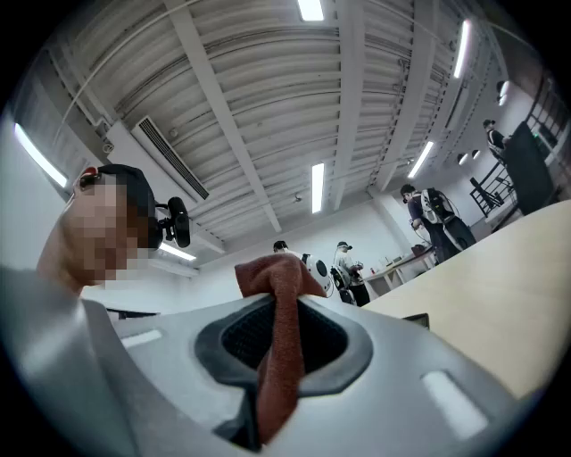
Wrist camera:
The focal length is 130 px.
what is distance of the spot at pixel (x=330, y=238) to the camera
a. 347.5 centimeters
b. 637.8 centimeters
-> a.
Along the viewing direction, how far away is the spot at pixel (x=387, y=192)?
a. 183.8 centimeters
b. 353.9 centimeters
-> b.
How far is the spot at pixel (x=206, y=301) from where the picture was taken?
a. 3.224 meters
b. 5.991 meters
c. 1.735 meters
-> a.
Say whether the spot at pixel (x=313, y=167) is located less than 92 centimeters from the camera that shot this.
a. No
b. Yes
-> a.
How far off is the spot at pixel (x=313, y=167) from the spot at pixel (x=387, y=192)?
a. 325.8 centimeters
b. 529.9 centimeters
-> a.
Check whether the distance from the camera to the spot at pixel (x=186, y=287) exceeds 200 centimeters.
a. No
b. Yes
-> b.
